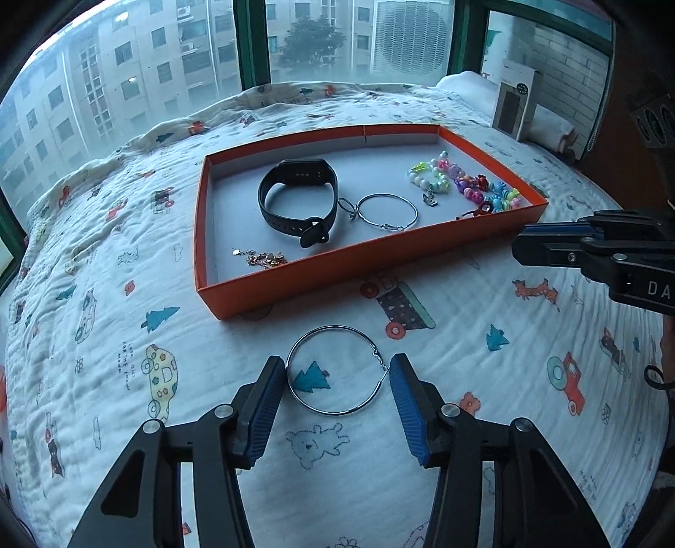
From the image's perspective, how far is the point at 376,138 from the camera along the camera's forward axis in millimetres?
273

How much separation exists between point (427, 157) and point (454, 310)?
21.5 cm

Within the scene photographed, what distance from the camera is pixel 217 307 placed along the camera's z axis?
13.4cm

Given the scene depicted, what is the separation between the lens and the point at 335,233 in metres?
0.185

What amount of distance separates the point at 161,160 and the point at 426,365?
416mm

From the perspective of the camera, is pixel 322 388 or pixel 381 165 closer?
pixel 322 388

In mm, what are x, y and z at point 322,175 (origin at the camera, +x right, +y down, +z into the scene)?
(-14, -104, 213)

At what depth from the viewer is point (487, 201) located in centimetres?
20.3

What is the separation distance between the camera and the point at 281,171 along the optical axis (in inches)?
8.27

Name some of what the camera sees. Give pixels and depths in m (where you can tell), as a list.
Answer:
- orange tray [270, 291]: 0.140 m
- silver hoop earring [336, 370]

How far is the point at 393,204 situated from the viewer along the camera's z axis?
0.208 m

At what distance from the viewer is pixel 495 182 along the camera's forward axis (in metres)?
0.234

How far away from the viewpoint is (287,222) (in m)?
0.171

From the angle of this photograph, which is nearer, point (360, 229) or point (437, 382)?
point (437, 382)

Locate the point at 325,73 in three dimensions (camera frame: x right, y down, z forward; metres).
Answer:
(-0.028, -0.481, 0.416)

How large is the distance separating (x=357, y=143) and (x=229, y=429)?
30.5 centimetres

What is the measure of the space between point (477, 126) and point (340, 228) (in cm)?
45.4

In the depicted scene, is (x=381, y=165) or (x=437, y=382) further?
(x=381, y=165)
